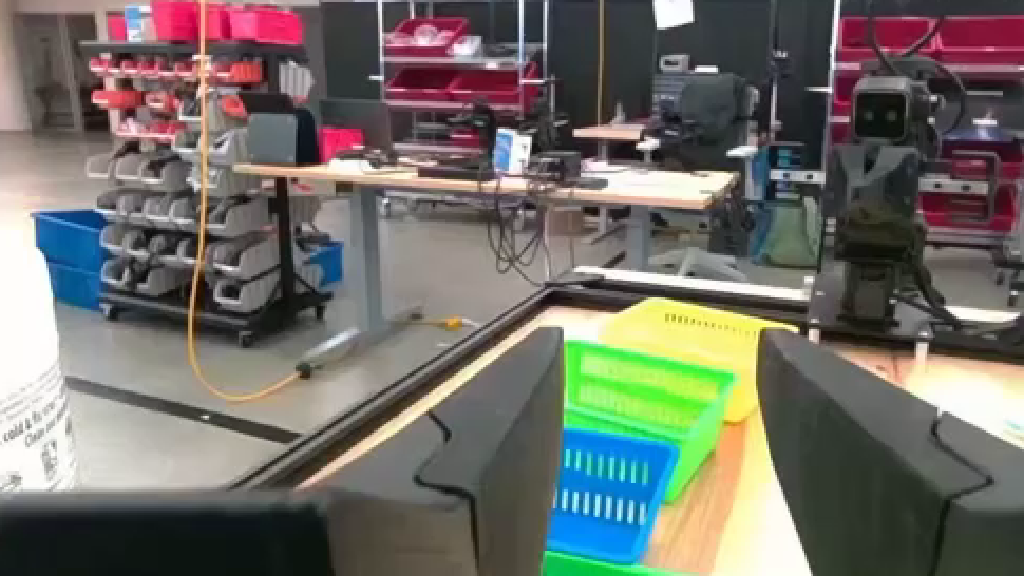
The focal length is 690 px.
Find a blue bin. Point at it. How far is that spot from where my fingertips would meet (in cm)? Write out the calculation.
Where the fingertips would meet: at (666, 364), depth ≈ 11.0 cm
Blue bin: at (70, 226), depth ≈ 313.6 cm
Forward = object depth - fingertip depth = 313.6 - 11.0 = 302.6 cm
Right of the fingertips ≈ -247.8 cm
Down from the fingertips ≈ -10.4 cm
Total distance = √(forward² + right² + down²) = √(302.6² + (-247.8)² + (-10.4)²) = 391.3 cm
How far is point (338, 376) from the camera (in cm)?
256.3
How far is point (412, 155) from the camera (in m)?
2.655
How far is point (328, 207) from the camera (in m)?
3.561
